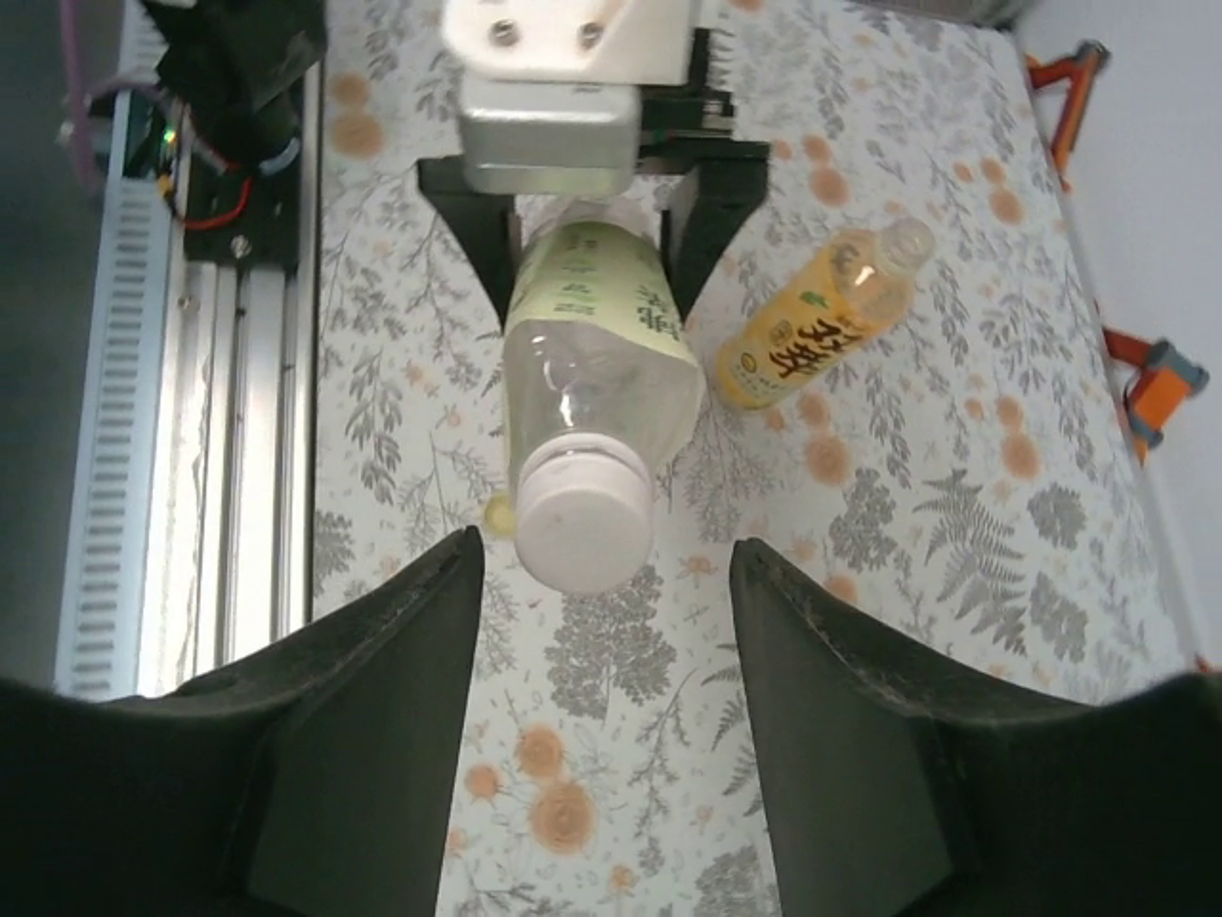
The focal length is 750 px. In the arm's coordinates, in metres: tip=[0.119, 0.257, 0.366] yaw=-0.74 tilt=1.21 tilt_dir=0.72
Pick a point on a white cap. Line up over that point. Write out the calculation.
White cap: at (583, 532)
Spot straight below the gripper: (591, 562)
Offset right in the image ≈ -0.003 m
Offset up in the image ≈ 0.006 m
Image right, in the arm's axes = (cos(yaw), sin(yaw)) = (cos(-0.74), sin(-0.74)) = (0.738, -0.674)
Image up, in the arm's axes = (-sin(yaw), cos(yaw)) = (0.674, 0.738)
Move = offset right · image right + offset up · image up = -0.003 · (0.738, -0.674) + 0.006 · (0.674, 0.738) = (0.002, 0.006) m
Target = tip + move = (0.119, 0.257) + (0.002, 0.006) = (0.121, 0.263) m
Length of the move = √(0.002² + 0.006²) = 0.006 m
Lined up before moving (within 0.02 m)? 0.006 < 0.02, so yes
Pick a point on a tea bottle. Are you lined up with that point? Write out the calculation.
Tea bottle: at (592, 363)
Spot straight below the gripper: (591, 562)
Offset right in the image ≈ 0.002 m
Offset up in the image ≈ 0.050 m
Image right, in the arm's axes = (cos(yaw), sin(yaw)) = (cos(-0.74), sin(-0.74)) = (0.738, -0.674)
Image up, in the arm's axes = (-sin(yaw), cos(yaw)) = (0.674, 0.738)
Move = offset right · image right + offset up · image up = 0.002 · (0.738, -0.674) + 0.050 · (0.674, 0.738) = (0.035, 0.036) m
Target = tip + move = (0.119, 0.257) + (0.035, 0.036) = (0.154, 0.293) m
Length of the move = √(0.035² + 0.036²) = 0.050 m
Lined up (within 0.02 m)? 0.050 ≥ 0.02, so no
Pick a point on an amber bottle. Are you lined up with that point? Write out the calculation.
Amber bottle: at (818, 329)
Spot straight below the gripper: (591, 562)
Offset right in the image ≈ 0.193 m
Offset up in the image ≈ 0.190 m
Image right, in the arm's axes = (cos(yaw), sin(yaw)) = (cos(-0.74), sin(-0.74)) = (0.738, -0.674)
Image up, in the arm's axes = (-sin(yaw), cos(yaw)) = (0.674, 0.738)
Move = offset right · image right + offset up · image up = 0.193 · (0.738, -0.674) + 0.190 · (0.674, 0.738) = (0.270, 0.010) m
Target = tip + move = (0.119, 0.257) + (0.270, 0.010) = (0.389, 0.267) m
Length of the move = √(0.270² + 0.010²) = 0.270 m
Lined up (within 0.02 m)? 0.270 ≥ 0.02, so no
